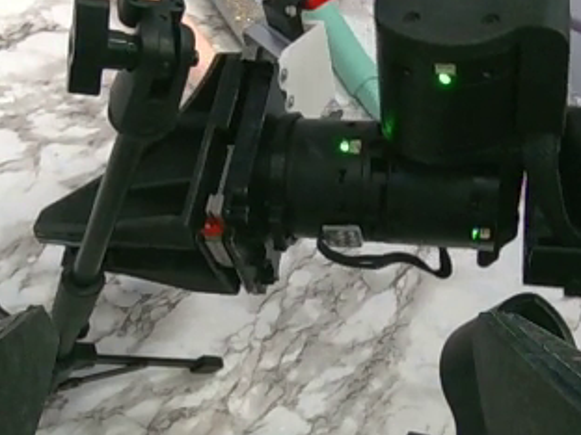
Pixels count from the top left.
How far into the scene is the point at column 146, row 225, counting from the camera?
0.323 metres
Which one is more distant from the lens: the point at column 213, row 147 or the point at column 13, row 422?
the point at column 213, row 147
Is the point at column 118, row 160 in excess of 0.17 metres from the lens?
yes
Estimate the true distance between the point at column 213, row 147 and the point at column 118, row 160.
0.061 metres
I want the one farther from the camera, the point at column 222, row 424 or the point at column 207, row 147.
the point at column 222, row 424
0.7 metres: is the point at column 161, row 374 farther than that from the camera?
no
